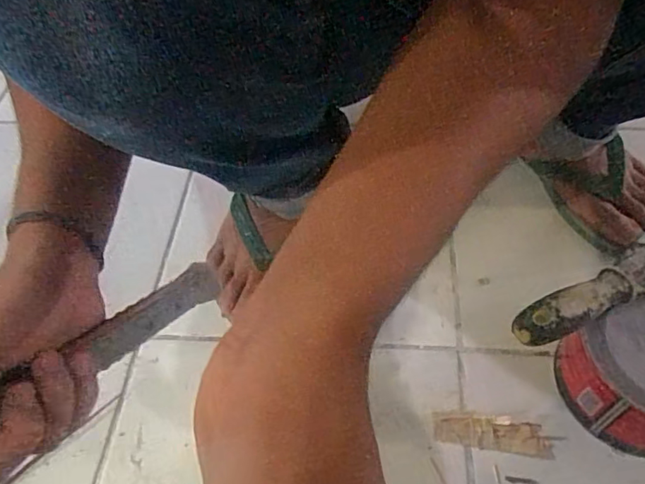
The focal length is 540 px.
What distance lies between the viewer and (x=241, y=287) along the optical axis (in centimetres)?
51.3

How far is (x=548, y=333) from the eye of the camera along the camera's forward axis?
0.38 meters

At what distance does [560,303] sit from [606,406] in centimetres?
8.8

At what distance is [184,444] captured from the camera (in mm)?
455

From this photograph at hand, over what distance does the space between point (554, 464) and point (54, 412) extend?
368mm

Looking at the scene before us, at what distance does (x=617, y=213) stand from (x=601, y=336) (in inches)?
6.90

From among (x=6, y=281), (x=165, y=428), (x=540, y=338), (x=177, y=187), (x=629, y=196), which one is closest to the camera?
(x=6, y=281)

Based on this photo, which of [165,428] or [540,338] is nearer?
[540,338]

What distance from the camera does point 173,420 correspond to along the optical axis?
468 mm

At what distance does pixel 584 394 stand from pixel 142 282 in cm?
43.4

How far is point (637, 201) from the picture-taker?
537 mm

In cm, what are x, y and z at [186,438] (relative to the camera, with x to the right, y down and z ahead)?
(-11.6, 16.7, 46.0)

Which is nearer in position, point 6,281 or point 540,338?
point 6,281

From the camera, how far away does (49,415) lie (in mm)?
276

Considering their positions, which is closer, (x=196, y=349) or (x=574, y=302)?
(x=574, y=302)

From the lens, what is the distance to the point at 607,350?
15.79 inches

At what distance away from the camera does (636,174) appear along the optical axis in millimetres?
552

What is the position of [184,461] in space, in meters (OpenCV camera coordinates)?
(-0.115, 0.182, 0.448)

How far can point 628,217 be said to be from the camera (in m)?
0.53

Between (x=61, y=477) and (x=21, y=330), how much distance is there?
9.25 inches

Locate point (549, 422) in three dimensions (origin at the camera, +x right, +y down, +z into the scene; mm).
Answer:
(190, 151, 447)

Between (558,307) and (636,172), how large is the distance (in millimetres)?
257

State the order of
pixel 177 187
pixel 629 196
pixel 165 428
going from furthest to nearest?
1. pixel 177 187
2. pixel 629 196
3. pixel 165 428
